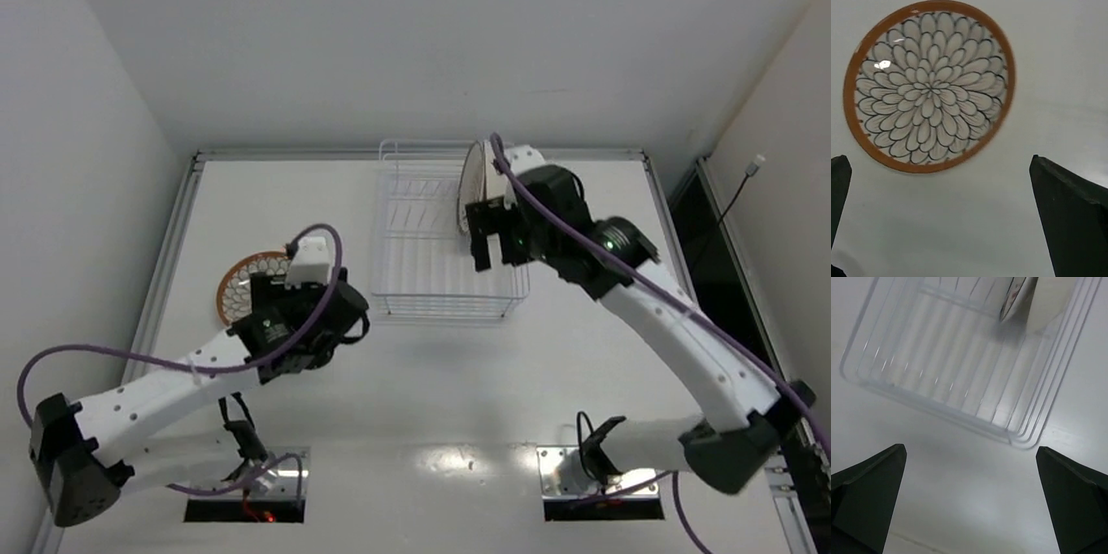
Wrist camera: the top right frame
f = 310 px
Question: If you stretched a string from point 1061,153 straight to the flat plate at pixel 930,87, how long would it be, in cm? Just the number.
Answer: 16.5

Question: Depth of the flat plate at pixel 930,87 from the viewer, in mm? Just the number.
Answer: 361

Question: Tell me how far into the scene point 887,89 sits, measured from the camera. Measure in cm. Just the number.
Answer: 37.1

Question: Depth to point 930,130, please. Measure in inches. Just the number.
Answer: 13.8

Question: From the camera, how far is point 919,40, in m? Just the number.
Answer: 0.372

